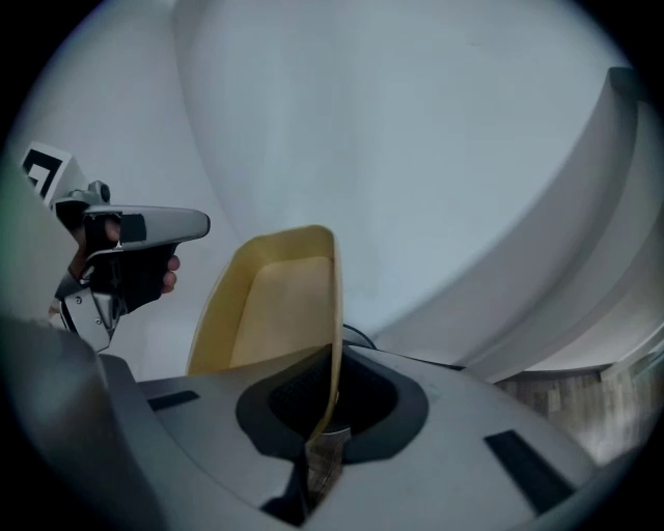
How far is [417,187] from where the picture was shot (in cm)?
13.4

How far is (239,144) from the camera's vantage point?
16.7 centimetres

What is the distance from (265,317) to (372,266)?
0.16 metres

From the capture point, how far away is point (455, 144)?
0.09 metres

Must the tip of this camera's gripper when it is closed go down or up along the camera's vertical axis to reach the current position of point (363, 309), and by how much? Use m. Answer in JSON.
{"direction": "down", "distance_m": 0.038}

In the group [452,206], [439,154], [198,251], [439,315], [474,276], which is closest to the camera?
[439,154]

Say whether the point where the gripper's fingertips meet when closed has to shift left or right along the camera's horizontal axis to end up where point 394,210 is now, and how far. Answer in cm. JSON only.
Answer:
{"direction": "right", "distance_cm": 7.4}

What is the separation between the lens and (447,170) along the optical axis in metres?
0.11

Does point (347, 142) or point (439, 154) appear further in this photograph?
point (347, 142)

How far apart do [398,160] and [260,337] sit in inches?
8.37

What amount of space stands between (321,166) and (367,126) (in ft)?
0.21

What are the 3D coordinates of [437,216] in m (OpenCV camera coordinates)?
(0.109, -0.051, 0.144)

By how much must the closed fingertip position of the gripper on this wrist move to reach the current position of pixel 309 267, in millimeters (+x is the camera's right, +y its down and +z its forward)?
(-17, -51, 50)

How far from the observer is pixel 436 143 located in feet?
0.33

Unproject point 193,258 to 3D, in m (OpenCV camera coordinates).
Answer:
(-0.293, -0.012, 0.264)

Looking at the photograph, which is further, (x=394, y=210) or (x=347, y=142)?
(x=394, y=210)

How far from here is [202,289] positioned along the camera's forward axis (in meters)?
0.28

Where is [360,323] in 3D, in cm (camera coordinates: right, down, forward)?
(6.3, 13.5, 34.7)

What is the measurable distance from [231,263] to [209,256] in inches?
8.94

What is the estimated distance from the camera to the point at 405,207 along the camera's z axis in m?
0.15

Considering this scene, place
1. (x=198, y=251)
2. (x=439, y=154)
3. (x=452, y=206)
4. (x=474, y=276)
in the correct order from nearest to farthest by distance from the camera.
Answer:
(x=439, y=154)
(x=452, y=206)
(x=474, y=276)
(x=198, y=251)

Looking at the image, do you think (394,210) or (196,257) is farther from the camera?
(196,257)

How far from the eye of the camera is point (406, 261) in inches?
7.72

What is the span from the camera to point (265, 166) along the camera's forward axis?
0.592ft

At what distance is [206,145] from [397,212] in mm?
322

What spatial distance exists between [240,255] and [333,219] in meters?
0.12

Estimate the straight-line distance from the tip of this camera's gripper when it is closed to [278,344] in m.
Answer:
0.05
